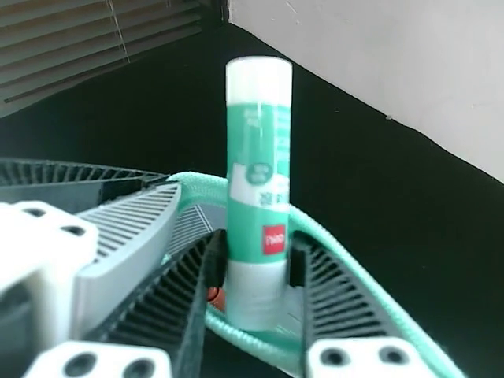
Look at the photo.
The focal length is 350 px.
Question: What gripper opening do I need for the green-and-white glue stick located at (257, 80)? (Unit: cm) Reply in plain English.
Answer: To fit around the green-and-white glue stick located at (257, 80), the fingers should spread 2.0 cm.

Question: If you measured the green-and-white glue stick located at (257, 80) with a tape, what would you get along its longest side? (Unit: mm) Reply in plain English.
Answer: From one end to the other, the green-and-white glue stick located at (257, 80) is roughly 89 mm.

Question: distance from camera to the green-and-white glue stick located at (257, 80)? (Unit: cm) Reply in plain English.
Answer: The green-and-white glue stick located at (257, 80) appears at a camera distance of 10.6 cm.

